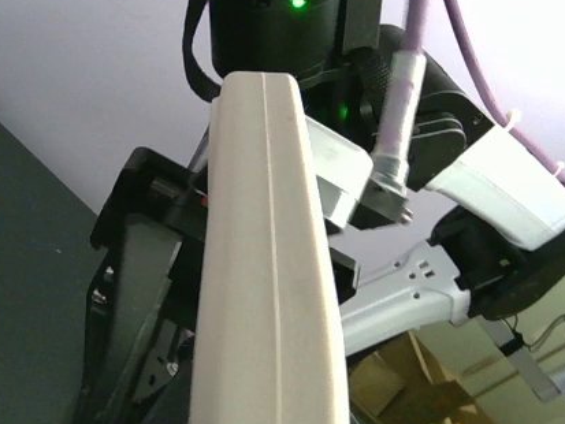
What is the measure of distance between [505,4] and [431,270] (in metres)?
0.375

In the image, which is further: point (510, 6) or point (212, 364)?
point (510, 6)

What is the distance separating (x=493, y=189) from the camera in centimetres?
36.7

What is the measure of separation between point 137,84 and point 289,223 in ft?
2.156

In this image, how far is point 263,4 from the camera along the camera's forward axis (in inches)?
8.03

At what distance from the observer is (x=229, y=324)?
72 millimetres

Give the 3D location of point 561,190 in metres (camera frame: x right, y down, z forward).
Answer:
(0.202, -0.015, 0.402)

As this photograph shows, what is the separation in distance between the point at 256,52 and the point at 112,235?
0.094 m

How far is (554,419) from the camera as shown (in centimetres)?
318.9

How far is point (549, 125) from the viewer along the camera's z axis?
0.718 metres

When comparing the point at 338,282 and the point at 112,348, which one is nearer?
the point at 112,348

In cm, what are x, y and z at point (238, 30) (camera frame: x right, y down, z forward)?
(-1.8, -7.3, 21.4)

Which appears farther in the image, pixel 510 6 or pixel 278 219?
pixel 510 6

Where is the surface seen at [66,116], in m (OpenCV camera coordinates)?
(-0.292, -0.128, 0.705)

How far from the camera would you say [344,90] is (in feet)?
0.817

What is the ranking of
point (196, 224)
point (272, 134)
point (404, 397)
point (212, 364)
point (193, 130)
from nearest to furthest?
point (212, 364) < point (272, 134) < point (196, 224) < point (193, 130) < point (404, 397)

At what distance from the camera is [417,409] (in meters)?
3.145

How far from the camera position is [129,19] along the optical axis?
0.657 meters

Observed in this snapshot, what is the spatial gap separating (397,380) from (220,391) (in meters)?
3.229

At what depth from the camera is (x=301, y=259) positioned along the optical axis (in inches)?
3.14

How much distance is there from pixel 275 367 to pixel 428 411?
3.385 metres

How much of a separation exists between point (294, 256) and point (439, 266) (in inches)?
16.51

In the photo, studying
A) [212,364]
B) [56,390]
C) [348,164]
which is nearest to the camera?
[212,364]
